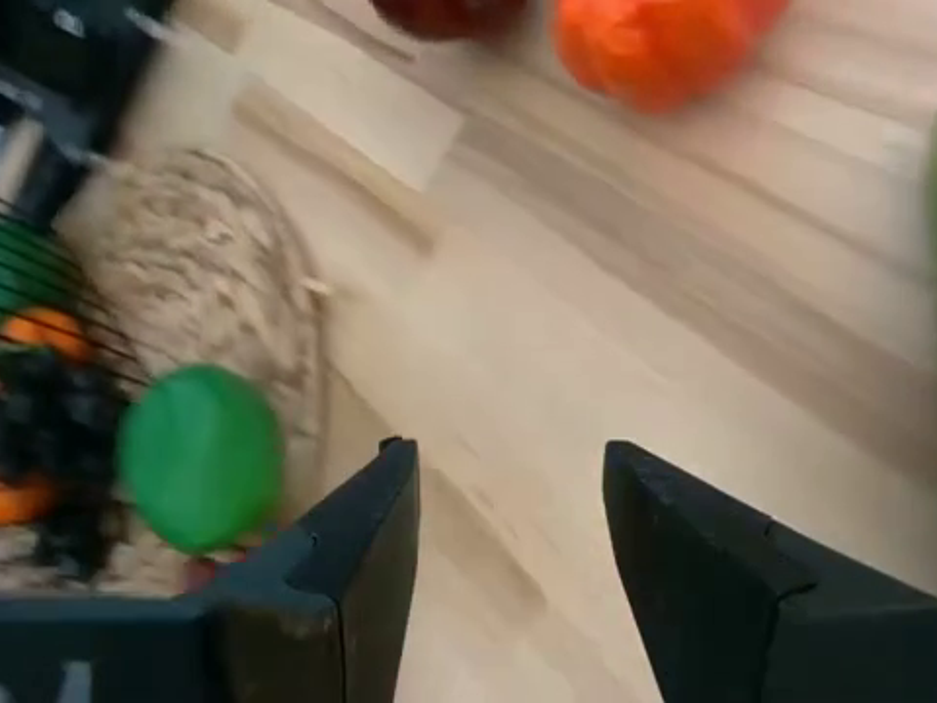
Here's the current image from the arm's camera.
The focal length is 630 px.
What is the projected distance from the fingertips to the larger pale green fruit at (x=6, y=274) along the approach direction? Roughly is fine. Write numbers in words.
twelve inches

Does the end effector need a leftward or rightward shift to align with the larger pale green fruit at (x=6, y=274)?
left

